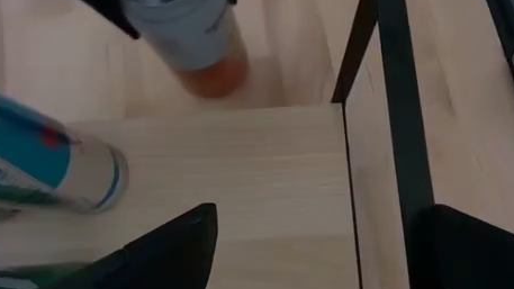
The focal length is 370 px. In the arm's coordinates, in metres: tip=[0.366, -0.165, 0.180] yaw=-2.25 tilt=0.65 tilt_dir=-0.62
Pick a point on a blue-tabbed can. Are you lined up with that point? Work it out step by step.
Blue-tabbed can: at (12, 161)
Spot straight below the gripper: (319, 251)
Offset right in the picture ≈ -0.137 m
Offset up in the picture ≈ 0.033 m
Picture right, in the arm's axes = (cos(yaw), sin(yaw)) = (cos(-2.25), sin(-2.25)) = (-0.628, -0.778)
Picture up, in the arm's axes = (-sin(yaw), cos(yaw)) = (0.778, -0.628)
Move = offset right × picture right + offset up × picture up = -0.137 × (-0.628, -0.778) + 0.033 × (0.778, -0.628) = (0.112, 0.086) m
Goal = tip + move = (0.366, -0.165) + (0.112, 0.086) = (0.478, -0.079) m
Length of the move = √(0.112² + 0.086²) = 0.141 m
Lined up (within 0.02 m)? 0.141 ≥ 0.02, so no
